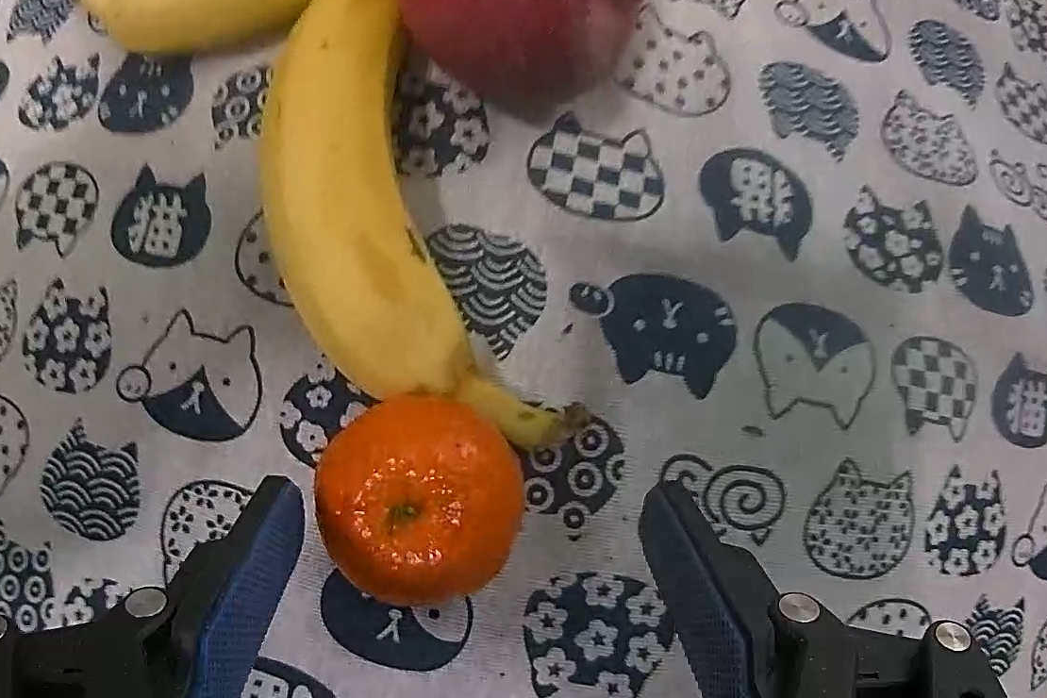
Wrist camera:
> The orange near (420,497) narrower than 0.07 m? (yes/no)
Yes.
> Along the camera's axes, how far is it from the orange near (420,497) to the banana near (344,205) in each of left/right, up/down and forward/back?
0.020 m left / 0.062 m up / 0.023 m forward.
